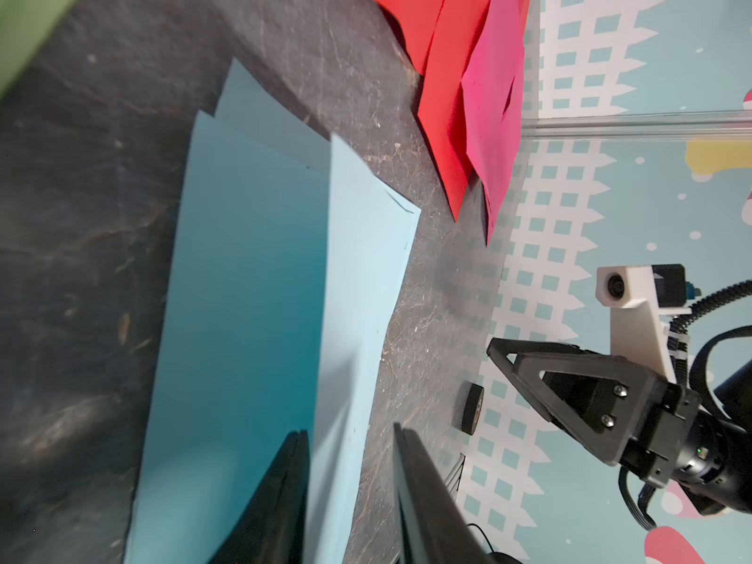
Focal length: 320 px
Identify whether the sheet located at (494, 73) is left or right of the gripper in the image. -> right
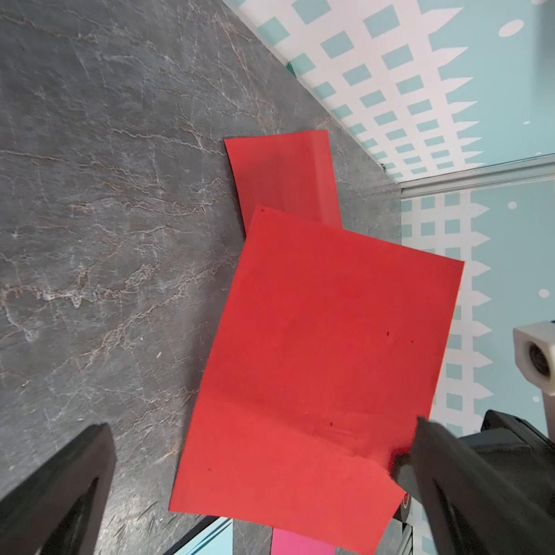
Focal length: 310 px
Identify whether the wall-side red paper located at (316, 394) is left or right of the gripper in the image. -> right
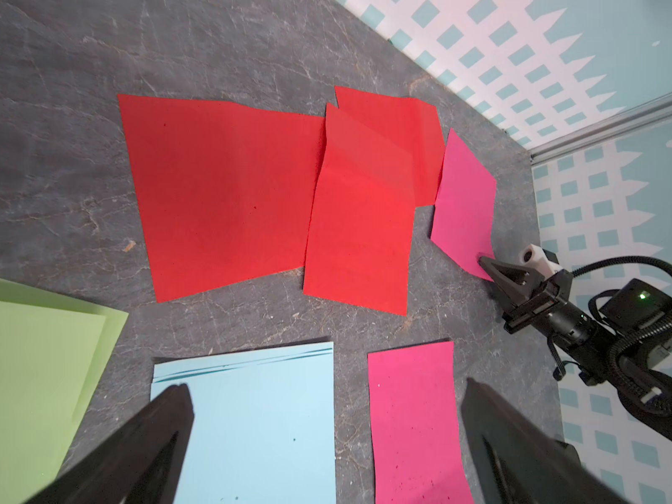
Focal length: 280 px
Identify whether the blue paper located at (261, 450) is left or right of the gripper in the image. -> left
